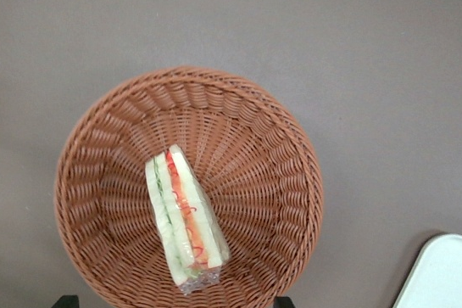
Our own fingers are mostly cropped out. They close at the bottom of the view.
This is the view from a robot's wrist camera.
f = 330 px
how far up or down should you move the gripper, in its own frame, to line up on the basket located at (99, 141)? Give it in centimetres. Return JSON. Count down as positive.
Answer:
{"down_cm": -7.9}
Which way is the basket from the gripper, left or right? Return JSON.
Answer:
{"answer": "left"}
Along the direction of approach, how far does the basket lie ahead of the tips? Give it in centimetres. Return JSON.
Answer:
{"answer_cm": 21.9}
